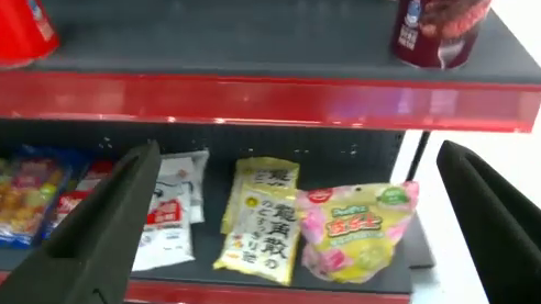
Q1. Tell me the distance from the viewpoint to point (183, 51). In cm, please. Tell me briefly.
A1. 32.8 cm, roughly.

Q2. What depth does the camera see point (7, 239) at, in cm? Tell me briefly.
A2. Roughly 65.6 cm from the viewpoint.

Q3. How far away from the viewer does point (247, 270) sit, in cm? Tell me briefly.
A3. About 60.9 cm from the camera.

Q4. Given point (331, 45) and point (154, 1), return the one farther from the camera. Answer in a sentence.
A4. Point (154, 1) is the more distant one.

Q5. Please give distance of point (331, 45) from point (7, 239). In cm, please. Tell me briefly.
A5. Around 67.8 cm.

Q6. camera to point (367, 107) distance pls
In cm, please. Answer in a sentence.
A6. The depth is 29.8 cm.

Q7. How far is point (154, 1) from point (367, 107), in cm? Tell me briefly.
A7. 28.2 cm or so.

